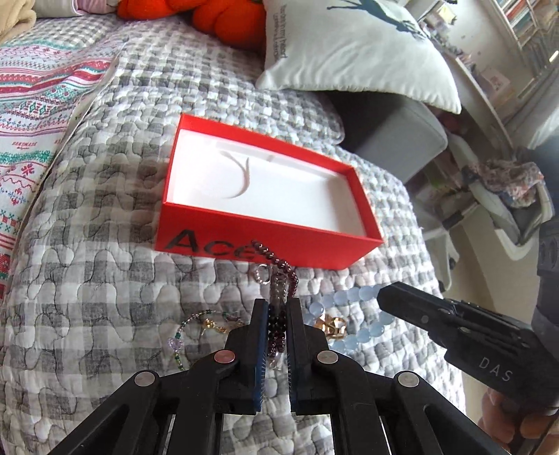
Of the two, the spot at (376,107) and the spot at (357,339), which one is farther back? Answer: spot at (376,107)
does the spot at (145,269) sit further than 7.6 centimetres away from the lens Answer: yes
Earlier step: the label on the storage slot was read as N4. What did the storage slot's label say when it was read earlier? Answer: The storage slot's label was read as N4.
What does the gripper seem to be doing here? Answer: It seems to be picking up beaded jewelry, perhaps to put it in the open box.
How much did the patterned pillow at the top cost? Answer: The photo can't tell me what the pillow cost.
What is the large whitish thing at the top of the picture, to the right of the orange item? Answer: A pillow with a printed design
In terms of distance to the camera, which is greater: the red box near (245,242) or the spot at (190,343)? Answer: red box near (245,242)
